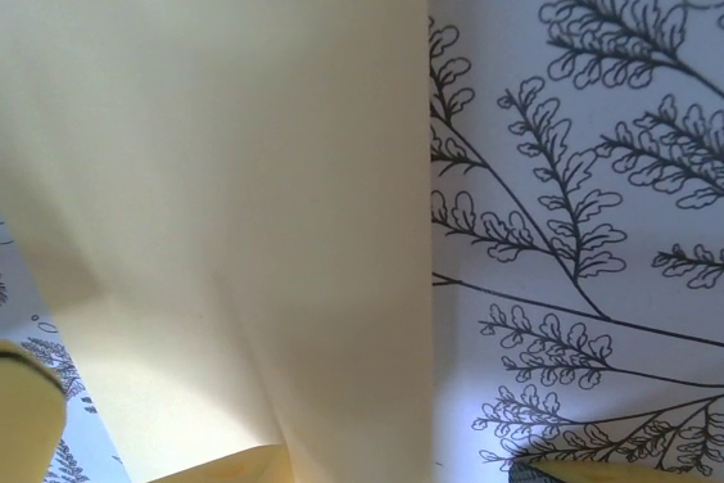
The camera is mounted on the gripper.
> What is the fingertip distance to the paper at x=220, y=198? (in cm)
5.9 centimetres
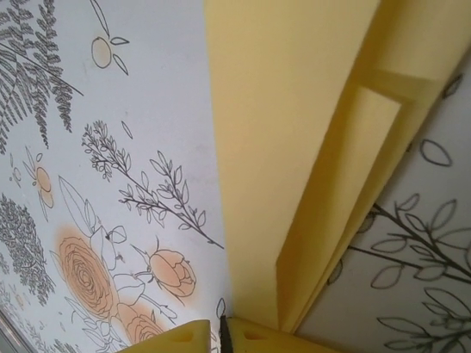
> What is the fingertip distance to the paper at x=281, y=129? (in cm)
5.9 centimetres
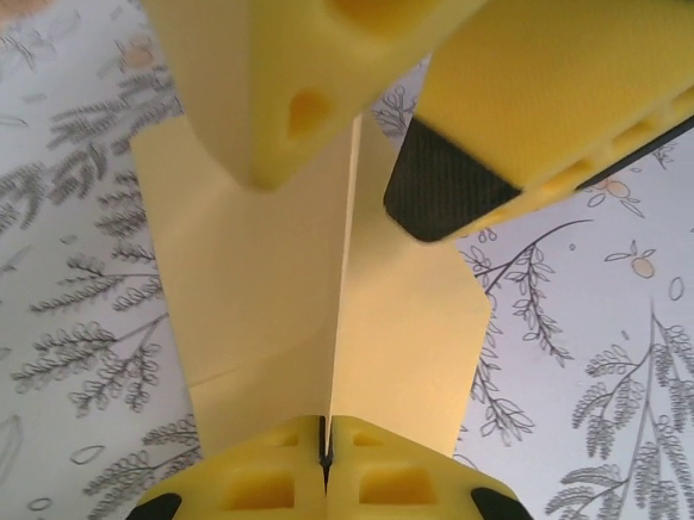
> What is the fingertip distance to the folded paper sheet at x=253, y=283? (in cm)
5.8 centimetres
